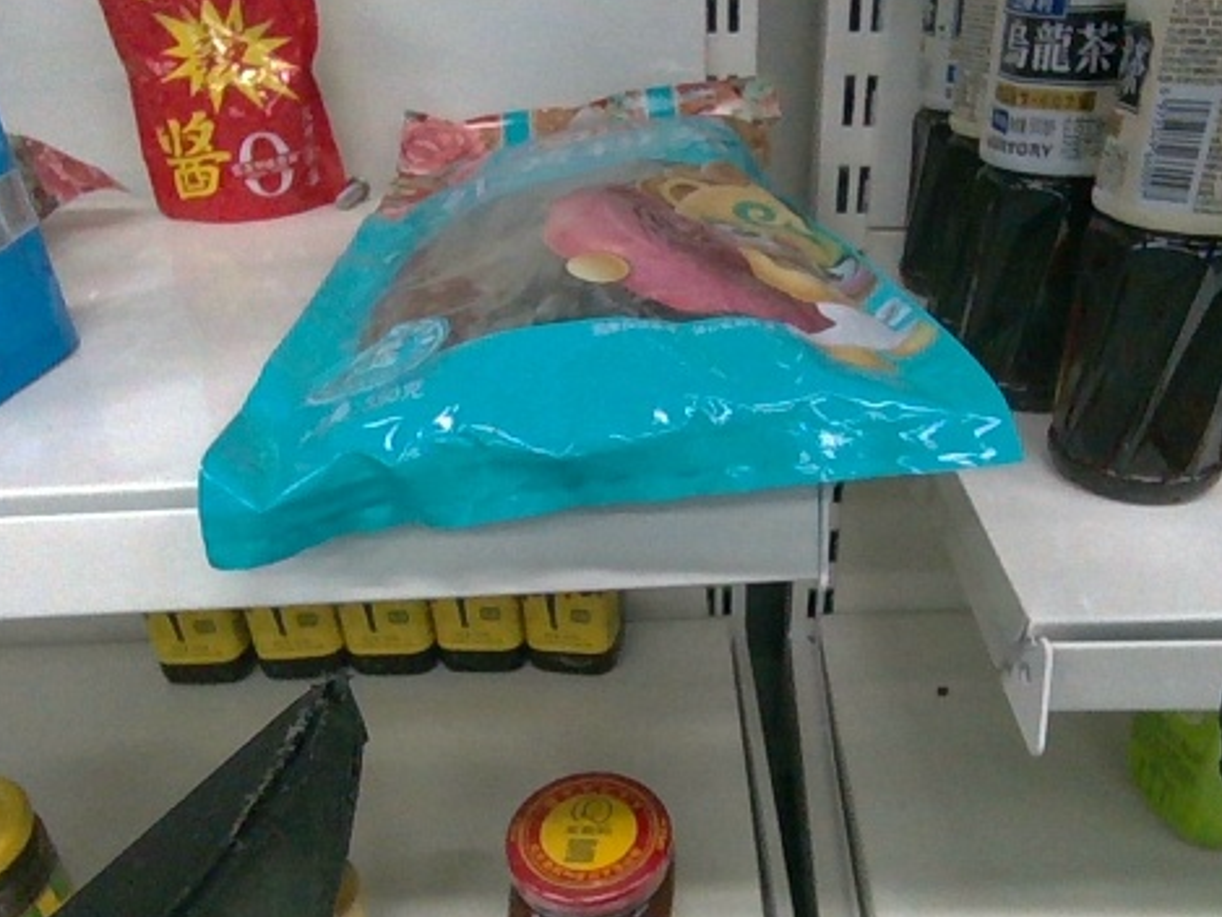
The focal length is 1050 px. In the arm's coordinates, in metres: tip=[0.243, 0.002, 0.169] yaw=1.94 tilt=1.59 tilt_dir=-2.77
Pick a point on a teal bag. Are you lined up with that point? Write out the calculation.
Teal bag: pixel (618, 358)
Spot straight below the gripper: below the picture
Error right in the picture ≈ -0.026 m
Error up in the picture ≈ 0.175 m
Picture right, in the arm's axes = (cos(yaw), sin(yaw)) = (cos(1.94), sin(1.94)) = (-0.361, 0.933)
Picture up, in the arm's axes = (-sin(yaw), cos(yaw)) = (-0.933, -0.361)
Move = error right × picture right + error up × picture up = -0.026 × (-0.361, 0.933) + 0.175 × (-0.933, -0.361) = (-0.154, -0.087) m
Target = tip + move = (0.243, 0.002) + (-0.154, -0.087) = (0.089, -0.085) m
Distance to move = √((-0.154)² + (-0.087)²) = 0.177 m
Lined up (within 0.02 m)? 0.177 ≥ 0.02, so no
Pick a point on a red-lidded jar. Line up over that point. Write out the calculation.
Red-lidded jar: pixel (592, 907)
Spot straight below the gripper: below the picture
Error right in the picture ≈ -0.051 m
Error up in the picture ≈ 0.204 m
Picture right, in the arm's axes = (cos(yaw), sin(yaw)) = (cos(1.94), sin(1.94)) = (-0.361, 0.933)
Picture up, in the arm's axes = (-sin(yaw), cos(yaw)) = (-0.933, -0.361)
Move = error right × picture right + error up × picture up = -0.051 × (-0.361, 0.933) + 0.204 × (-0.933, -0.361) = (-0.172, -0.121) m
Target = tip + move = (0.243, 0.002) + (-0.172, -0.121) = (0.071, -0.119) m
Distance to move = √((-0.172)² + (-0.121)²) = 0.210 m
Lined up before the move (within 0.02 m)? 0.210 ≥ 0.02, so no
